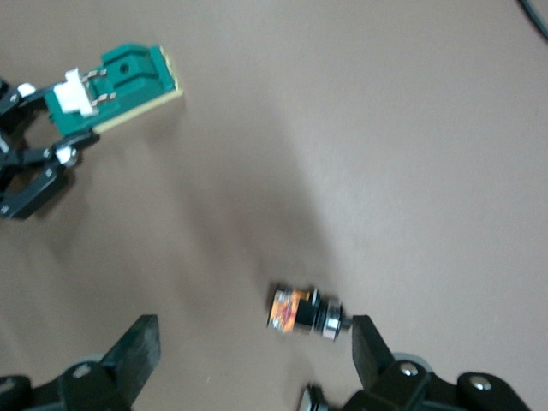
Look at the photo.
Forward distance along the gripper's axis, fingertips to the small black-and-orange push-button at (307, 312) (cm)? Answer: roughly 13.2 cm
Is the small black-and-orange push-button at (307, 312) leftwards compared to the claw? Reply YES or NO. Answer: NO
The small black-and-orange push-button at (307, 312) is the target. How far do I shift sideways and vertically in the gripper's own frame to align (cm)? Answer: right 4.1 cm and down 5.3 cm
